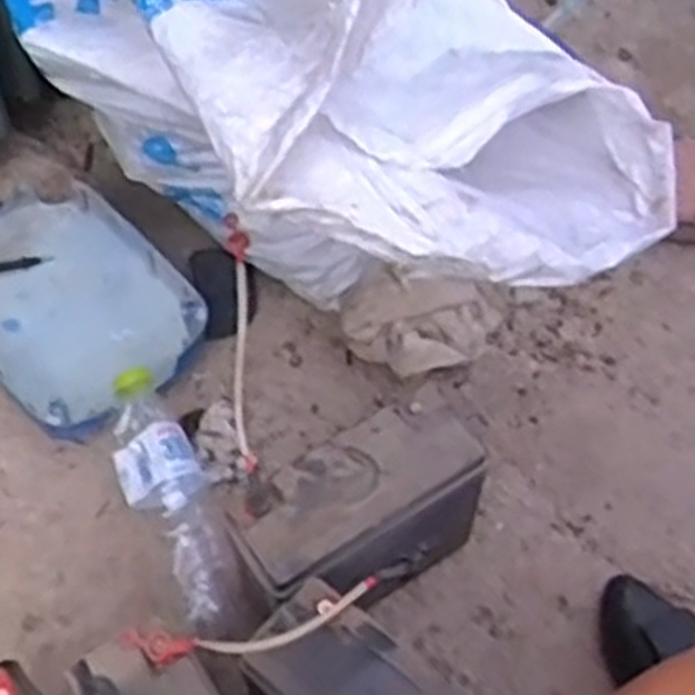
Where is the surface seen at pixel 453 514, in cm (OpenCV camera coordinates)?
(8.6, 13.6, 86.4)

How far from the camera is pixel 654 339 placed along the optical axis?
1000 millimetres

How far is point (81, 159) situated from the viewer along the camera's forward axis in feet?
3.61

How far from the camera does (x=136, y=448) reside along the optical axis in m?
0.84

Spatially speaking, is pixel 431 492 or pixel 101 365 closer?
pixel 431 492

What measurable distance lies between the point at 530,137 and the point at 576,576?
0.36 meters

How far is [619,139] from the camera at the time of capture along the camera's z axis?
0.70 meters

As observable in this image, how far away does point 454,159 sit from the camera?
2.191ft

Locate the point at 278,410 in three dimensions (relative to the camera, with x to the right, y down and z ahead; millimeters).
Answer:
(-63, 56, 947)

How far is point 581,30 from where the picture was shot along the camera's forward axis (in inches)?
48.34

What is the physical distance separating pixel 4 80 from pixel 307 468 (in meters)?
0.54

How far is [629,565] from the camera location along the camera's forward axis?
87.6 centimetres

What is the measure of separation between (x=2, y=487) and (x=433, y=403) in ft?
1.28

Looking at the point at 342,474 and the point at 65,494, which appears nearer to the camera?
the point at 342,474

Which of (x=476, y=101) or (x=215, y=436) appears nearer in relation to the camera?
(x=476, y=101)

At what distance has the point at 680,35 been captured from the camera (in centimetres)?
122.0

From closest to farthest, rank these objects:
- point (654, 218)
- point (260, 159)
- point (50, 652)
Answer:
point (260, 159), point (654, 218), point (50, 652)

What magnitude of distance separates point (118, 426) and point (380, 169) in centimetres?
35.0

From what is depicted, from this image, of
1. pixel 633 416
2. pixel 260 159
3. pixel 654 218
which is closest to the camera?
pixel 260 159

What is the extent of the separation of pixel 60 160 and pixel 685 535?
0.72m

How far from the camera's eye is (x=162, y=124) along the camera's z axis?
2.777 feet

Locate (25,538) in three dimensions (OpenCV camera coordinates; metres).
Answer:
(-0.267, 0.158, 0.874)

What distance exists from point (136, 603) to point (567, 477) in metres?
0.38
